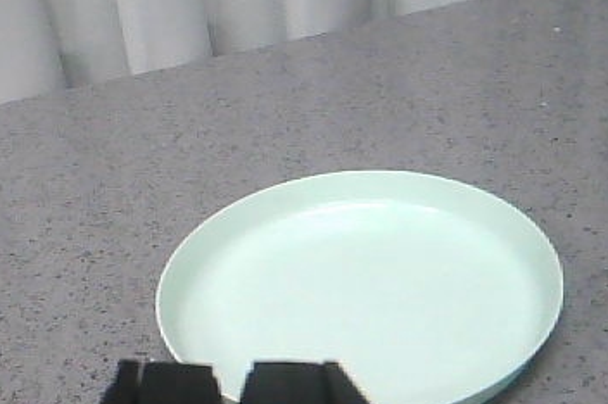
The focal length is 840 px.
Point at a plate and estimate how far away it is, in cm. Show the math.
Position in the image: (410, 278)
Edges: (166, 264), (553, 324)
Span in the image = sqrt((553 - 166)**2 + (324 - 264)**2) = 392 px
Real span ~ 18.1 cm
Distance from the camera = focal length * real span / span in the image = 840 * 18.1 / 392 = 38.8 cm
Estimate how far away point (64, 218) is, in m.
0.514
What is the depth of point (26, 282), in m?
0.465
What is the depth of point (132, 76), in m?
0.687
